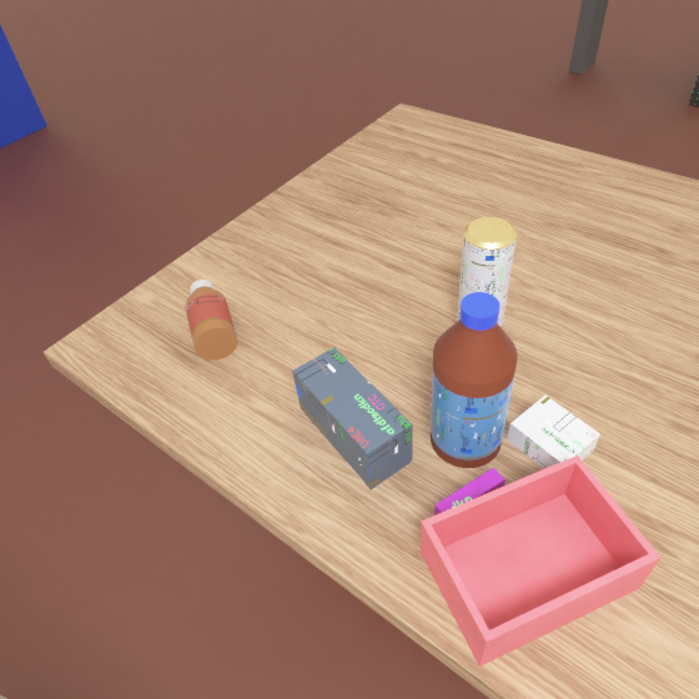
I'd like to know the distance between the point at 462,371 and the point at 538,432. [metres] 0.131 m
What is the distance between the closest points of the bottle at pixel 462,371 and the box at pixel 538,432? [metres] 0.005 m
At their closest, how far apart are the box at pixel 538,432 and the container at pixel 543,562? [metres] 0.009 m
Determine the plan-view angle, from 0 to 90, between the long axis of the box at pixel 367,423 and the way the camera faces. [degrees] 31°
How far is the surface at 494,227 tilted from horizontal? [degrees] 0°
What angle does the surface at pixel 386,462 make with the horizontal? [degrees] 90°
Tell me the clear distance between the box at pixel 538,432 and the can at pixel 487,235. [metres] 0.113 m
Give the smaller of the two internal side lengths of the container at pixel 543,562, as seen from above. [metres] 0.087 m
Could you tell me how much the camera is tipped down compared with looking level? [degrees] 47°
